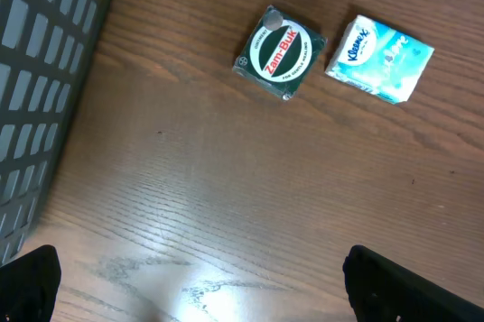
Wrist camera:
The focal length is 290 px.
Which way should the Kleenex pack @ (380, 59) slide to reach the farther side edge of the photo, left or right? left
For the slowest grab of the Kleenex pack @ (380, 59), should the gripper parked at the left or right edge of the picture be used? left
